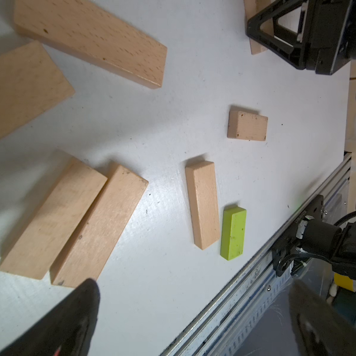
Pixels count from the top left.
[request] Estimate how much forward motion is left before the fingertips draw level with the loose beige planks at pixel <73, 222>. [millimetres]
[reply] about 44 millimetres
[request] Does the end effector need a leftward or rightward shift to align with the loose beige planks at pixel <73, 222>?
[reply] left
